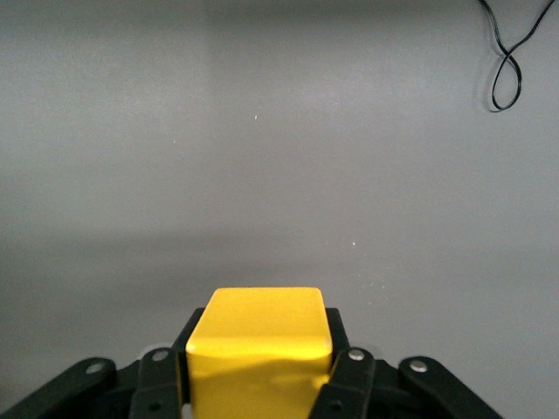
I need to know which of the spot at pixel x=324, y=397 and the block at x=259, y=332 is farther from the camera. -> the block at x=259, y=332
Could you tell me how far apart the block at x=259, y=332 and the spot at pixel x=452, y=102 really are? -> 46.6 centimetres
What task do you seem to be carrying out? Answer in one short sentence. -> I seem to be picking up or moving an object over a plain grey surface, though the goal isn't clear from this view.
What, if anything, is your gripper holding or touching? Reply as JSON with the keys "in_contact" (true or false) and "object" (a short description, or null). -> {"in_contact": true, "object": "yellow block"}
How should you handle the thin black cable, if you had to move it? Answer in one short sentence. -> Grip it gently and lift it slowly, so that its loop doesn't tighten or snag.
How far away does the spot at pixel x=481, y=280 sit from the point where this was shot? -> 52.0 centimetres
